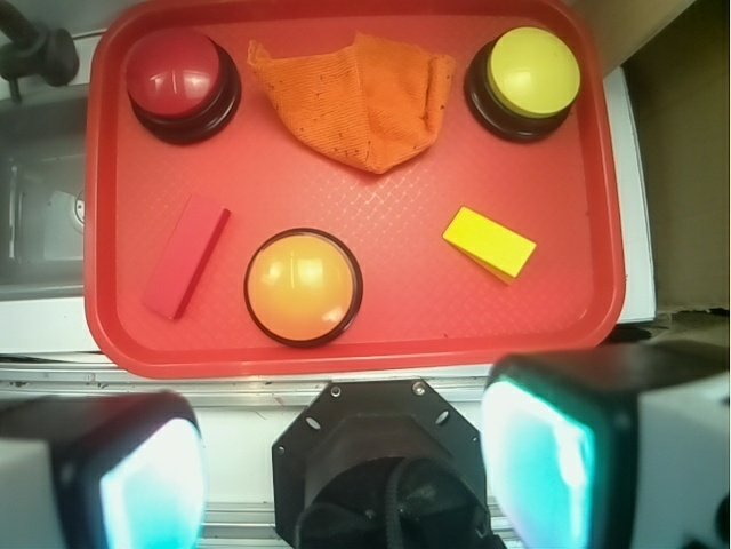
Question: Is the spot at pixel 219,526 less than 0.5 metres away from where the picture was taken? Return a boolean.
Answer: true

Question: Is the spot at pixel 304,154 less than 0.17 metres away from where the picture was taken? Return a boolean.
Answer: false

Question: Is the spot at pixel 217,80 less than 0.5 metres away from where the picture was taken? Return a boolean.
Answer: true

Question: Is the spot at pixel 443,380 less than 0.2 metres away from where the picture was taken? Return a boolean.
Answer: false

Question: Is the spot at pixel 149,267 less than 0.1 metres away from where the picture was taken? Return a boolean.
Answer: false

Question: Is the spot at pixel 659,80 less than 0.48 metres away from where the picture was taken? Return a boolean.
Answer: true

